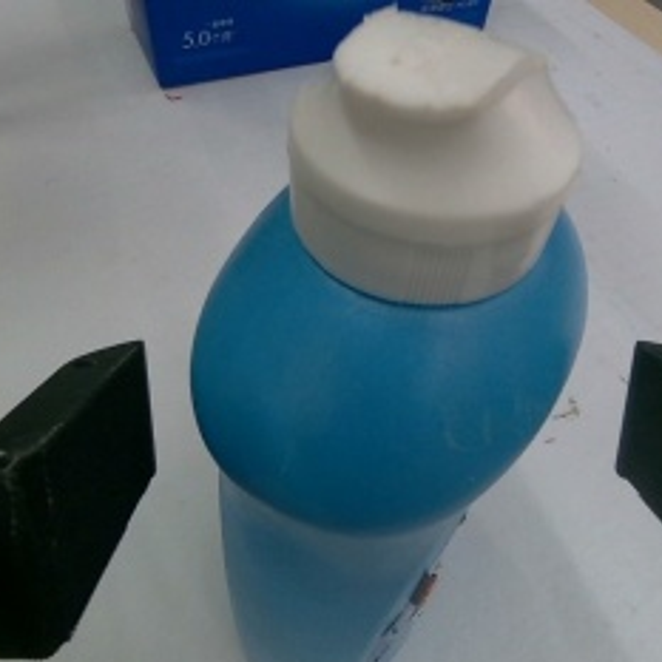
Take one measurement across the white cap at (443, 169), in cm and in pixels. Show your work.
Real size: about 3.0 cm
Endpoints: (294, 103), (553, 218)
Size in pixels = sqrt((553 - 294)^2 + (218 - 103)^2) = 283 px
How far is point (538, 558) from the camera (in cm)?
22.8
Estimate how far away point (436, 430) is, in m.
0.071
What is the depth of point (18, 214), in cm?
32.6
